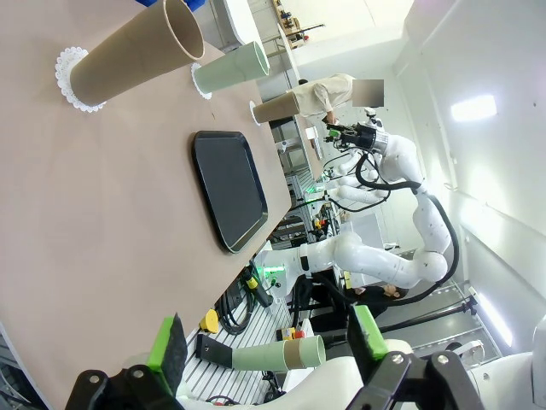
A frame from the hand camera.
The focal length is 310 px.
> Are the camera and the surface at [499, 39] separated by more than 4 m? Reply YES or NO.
NO
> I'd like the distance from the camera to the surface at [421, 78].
Around 4.37 m
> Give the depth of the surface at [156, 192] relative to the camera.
Around 0.45 m
